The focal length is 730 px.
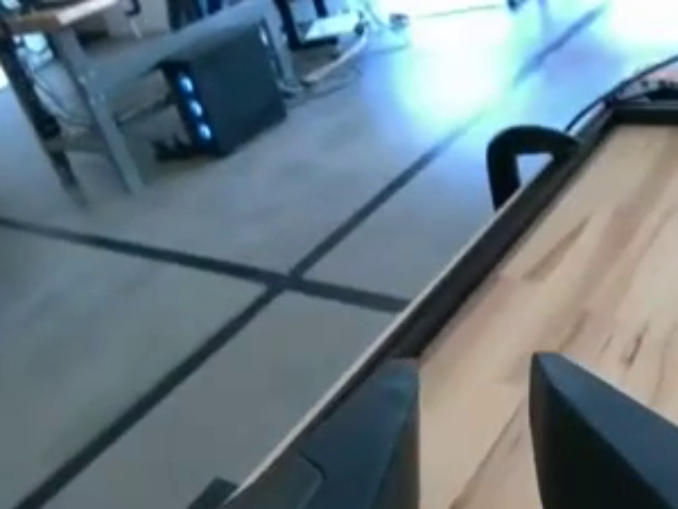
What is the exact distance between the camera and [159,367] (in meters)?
2.259

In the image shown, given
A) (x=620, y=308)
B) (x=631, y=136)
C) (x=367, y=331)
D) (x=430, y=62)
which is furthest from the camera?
(x=430, y=62)

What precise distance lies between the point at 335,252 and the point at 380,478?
98.22 inches

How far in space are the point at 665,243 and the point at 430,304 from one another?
206 mm

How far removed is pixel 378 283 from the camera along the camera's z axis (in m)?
2.307

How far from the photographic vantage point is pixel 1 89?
5.883 m

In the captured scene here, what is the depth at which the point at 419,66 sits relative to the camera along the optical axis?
13.472 ft

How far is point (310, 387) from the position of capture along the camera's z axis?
1.958 metres

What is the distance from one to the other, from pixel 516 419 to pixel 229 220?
2640mm

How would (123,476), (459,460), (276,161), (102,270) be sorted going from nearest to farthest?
1. (459,460)
2. (123,476)
3. (102,270)
4. (276,161)

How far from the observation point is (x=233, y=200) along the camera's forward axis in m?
3.220

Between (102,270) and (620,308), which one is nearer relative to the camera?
(620,308)

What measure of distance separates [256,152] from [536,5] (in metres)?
2.164

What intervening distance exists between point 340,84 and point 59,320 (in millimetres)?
2160

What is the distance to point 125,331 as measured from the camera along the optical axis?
2510 millimetres

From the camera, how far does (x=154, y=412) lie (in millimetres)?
2075

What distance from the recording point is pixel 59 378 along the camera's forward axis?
2.365 metres

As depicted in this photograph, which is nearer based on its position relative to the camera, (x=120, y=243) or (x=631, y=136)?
(x=631, y=136)

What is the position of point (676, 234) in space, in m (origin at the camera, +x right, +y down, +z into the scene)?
(0.288, -0.017, 0.599)

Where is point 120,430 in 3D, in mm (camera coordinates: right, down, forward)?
(-591, 483, 2049)

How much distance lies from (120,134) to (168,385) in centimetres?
178.7

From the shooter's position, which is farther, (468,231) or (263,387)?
(468,231)

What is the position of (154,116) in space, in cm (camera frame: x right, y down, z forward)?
(-96.3, -72.7, 396.7)
